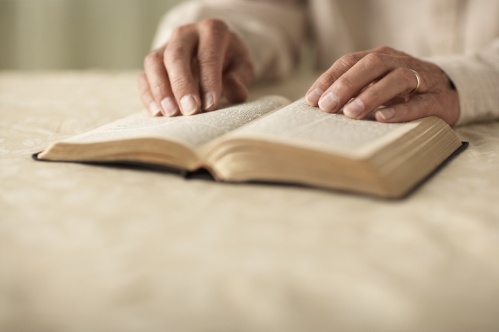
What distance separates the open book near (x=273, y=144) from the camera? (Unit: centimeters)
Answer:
48.6 centimeters.
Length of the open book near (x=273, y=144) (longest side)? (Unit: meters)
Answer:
Looks like 0.280 meters.
